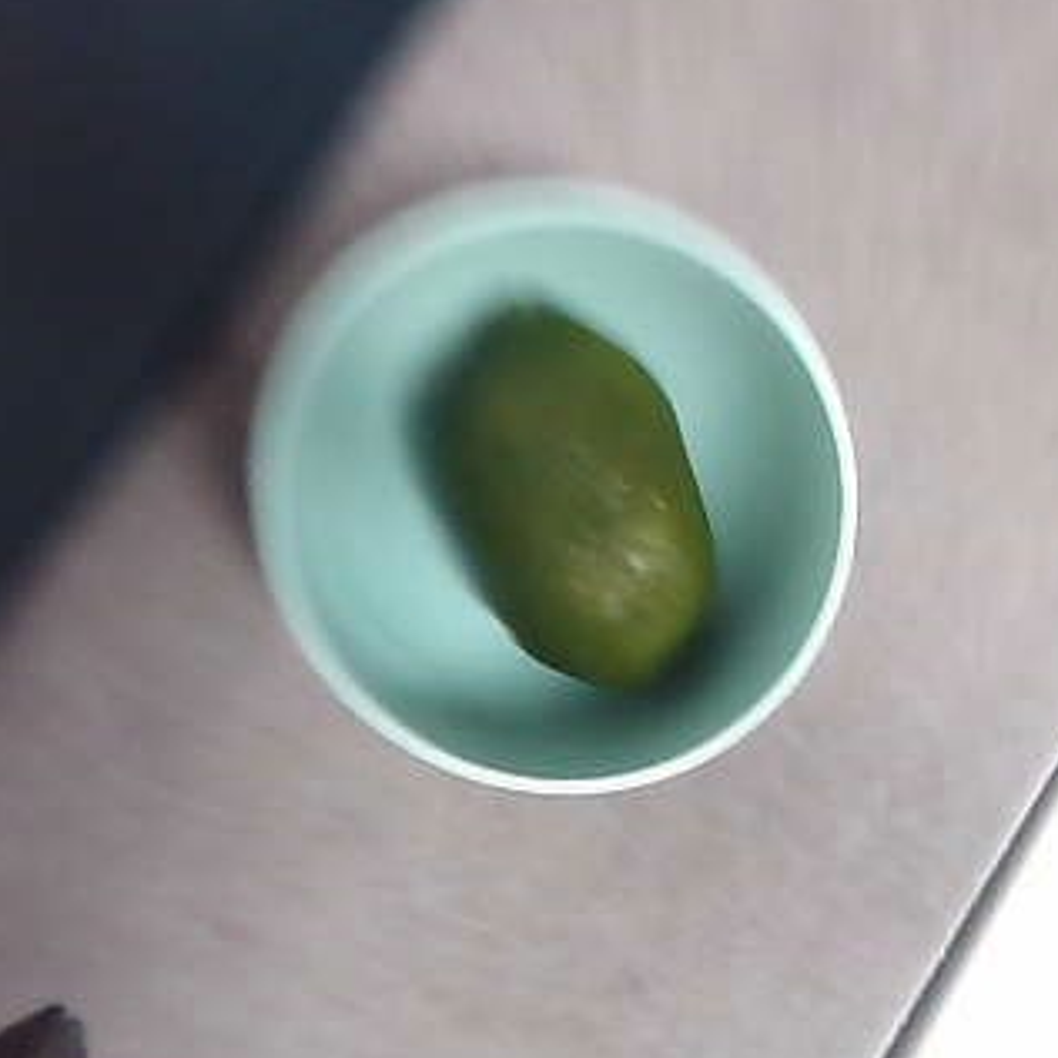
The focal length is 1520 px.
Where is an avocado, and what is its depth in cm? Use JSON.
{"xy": [574, 503], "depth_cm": 31.4}
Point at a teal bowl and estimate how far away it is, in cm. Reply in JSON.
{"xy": [390, 614], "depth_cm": 34.1}
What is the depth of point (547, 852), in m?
0.361
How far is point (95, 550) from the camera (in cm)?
35.4
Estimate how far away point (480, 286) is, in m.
0.326
